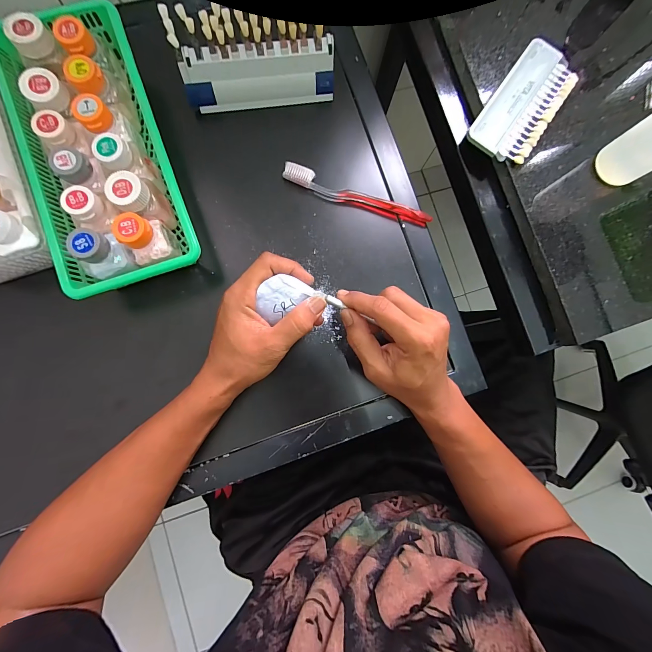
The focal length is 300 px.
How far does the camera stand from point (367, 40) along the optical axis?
0.608m

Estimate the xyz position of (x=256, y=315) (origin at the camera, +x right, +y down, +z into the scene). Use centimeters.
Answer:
(-6.5, -1.0, 28.4)

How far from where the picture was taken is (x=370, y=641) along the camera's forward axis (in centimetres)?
24.4

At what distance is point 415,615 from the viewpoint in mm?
250

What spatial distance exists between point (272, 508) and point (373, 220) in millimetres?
428

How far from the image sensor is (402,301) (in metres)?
0.290

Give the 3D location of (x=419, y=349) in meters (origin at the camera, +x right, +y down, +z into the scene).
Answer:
(0.081, 0.020, 0.263)

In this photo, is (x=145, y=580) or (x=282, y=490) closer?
(x=282, y=490)

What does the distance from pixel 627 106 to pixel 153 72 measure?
61.9 centimetres

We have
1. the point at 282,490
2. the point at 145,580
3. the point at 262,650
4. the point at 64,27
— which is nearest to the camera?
the point at 262,650

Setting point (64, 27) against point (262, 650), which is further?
point (64, 27)

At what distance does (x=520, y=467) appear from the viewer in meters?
0.359

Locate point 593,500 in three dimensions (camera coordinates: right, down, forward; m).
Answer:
(1.159, 0.755, 1.309)

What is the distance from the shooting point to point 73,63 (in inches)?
11.46

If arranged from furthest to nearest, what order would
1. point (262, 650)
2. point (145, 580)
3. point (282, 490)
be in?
point (145, 580) > point (282, 490) > point (262, 650)

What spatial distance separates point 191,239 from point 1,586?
1.070 ft

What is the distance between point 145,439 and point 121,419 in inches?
3.28

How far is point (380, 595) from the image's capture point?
27.4 centimetres

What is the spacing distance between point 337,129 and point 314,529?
525mm

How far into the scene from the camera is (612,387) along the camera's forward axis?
104.4 cm

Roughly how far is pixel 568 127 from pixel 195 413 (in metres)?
0.503

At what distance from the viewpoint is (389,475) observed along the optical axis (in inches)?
19.03

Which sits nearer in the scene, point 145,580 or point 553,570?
point 553,570
